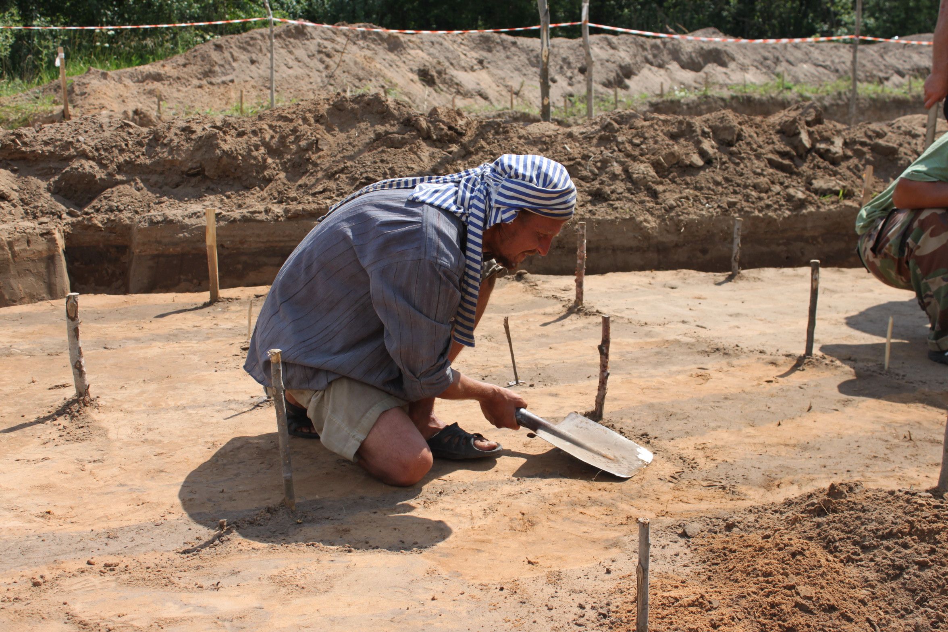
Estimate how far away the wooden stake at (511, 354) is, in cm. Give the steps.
Edge pixels: (504, 316), (517, 385)
Actual span ~ 38.5 cm
Apparent span = sqrt((517 - 504)**2 + (385 - 316)**2) = 70 px
Focal length ~ 760 px
Depth = focal length * actual span / apparent span = 760 * 38.5 / 70 = 418.0 cm
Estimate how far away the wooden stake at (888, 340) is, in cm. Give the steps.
Edge pixels: (891, 316), (885, 370)
Actual span ~ 32.6 cm
Apparent span = sqrt((891 - 885)**2 + (370 - 316)**2) = 54 px
Depth = focal length * actual span / apparent span = 760 * 32.6 / 54 = 458.8 cm
